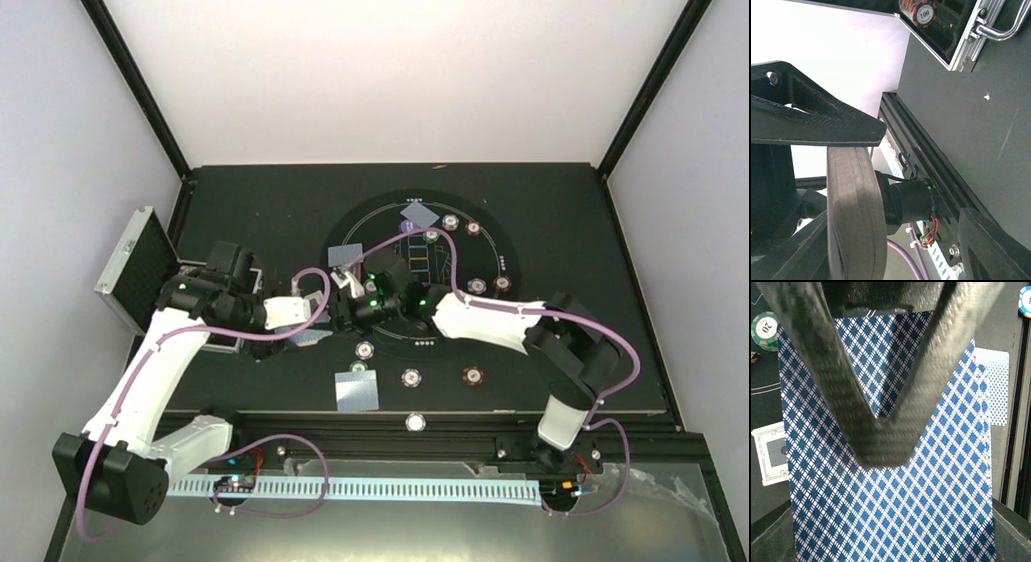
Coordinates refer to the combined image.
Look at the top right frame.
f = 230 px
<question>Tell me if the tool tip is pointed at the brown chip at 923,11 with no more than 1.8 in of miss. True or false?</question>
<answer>false</answer>
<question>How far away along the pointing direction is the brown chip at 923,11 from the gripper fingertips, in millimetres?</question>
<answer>317</answer>
